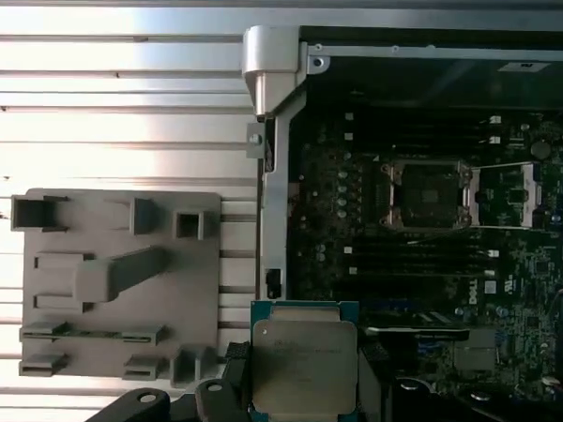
Operator: The point at [162, 159] is it farther from camera than the cpu near [304, 375]? Return a boolean.
Robot: true
Operator: How far does the camera sit from the point at [108, 105], in centimeters? Roughly is fine. Just the number.
Robot: 42
Operator: distance camera the point at [464, 103]
(Unit: centimeters) Roughly is fine. Just the number.
Robot: 37
Operator: 60 cm — is the point at [147, 26] closer than that to the camera? Return a boolean.
Robot: true
Operator: Range to the point at [15, 145], in centimeters? Roughly is fine. Just the number.
Robot: 42
